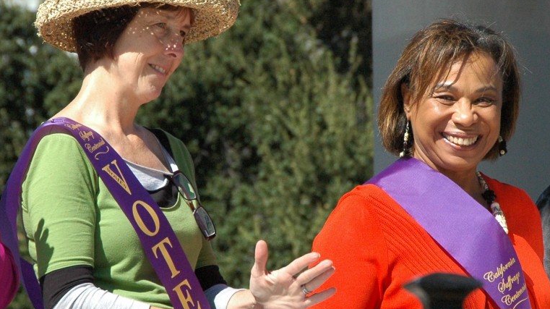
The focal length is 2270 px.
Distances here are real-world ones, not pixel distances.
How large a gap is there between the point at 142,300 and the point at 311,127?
11546 millimetres

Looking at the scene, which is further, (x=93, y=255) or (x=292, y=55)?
(x=292, y=55)

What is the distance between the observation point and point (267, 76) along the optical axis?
18270 millimetres

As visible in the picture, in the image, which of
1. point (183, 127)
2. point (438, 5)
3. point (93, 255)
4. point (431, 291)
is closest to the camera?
point (431, 291)

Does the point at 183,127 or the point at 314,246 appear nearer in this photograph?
the point at 314,246

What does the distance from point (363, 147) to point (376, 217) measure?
11097mm

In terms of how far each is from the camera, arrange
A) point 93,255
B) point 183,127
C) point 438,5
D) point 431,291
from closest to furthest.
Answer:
point 431,291 → point 93,255 → point 438,5 → point 183,127

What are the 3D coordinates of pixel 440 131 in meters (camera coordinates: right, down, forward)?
(0.41, -0.06, 5.63)

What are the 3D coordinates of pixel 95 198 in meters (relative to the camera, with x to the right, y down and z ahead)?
(-0.41, 0.10, 5.20)

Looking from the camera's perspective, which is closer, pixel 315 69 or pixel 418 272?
pixel 418 272

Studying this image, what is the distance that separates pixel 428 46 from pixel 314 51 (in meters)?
13.5

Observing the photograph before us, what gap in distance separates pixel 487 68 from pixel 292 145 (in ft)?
37.2

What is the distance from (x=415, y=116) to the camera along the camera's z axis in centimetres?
571

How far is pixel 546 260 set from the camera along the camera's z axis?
20.5ft

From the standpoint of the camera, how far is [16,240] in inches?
217

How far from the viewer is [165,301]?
5323 millimetres

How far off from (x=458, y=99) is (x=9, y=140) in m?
12.7

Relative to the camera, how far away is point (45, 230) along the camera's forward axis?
5.04 meters

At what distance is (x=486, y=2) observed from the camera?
7.49 metres

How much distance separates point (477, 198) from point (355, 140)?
34.8 ft

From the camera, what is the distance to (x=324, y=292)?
4.91 m

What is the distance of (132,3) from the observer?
18.1 feet

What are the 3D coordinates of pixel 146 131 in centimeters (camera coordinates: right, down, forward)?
(-33, -6, 589)
